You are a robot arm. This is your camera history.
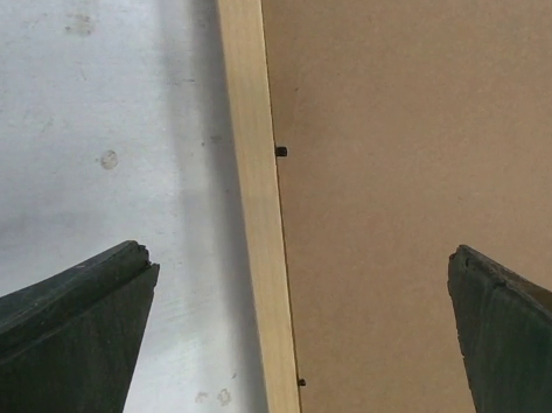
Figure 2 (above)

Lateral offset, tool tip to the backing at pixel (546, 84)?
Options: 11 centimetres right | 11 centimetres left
11 centimetres right
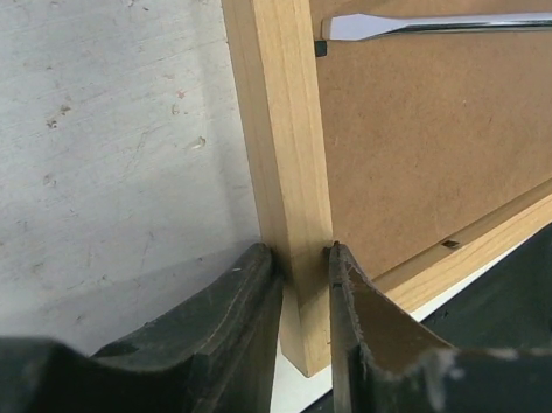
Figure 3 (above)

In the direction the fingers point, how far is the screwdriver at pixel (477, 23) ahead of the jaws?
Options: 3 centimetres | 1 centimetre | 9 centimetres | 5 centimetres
5 centimetres
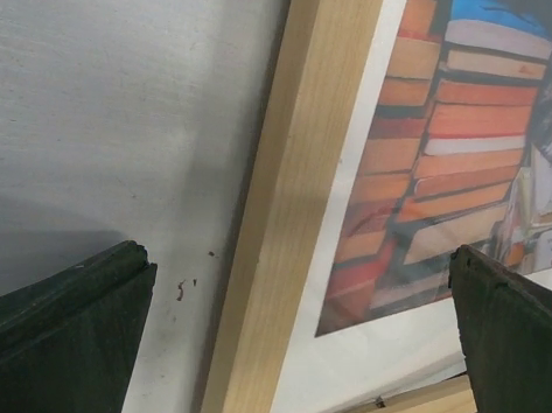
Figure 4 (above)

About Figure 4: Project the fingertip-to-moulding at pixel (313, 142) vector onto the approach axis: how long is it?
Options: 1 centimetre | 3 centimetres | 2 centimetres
3 centimetres
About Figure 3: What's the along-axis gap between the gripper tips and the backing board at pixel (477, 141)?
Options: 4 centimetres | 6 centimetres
6 centimetres
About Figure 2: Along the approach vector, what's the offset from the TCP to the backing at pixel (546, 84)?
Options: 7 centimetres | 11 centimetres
11 centimetres
